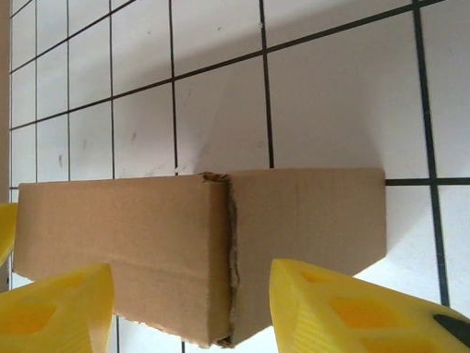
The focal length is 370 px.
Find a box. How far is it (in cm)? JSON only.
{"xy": [191, 244], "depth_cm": 10.9}
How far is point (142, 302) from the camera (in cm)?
12.2
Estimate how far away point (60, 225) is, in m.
0.168
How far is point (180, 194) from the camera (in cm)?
11.6
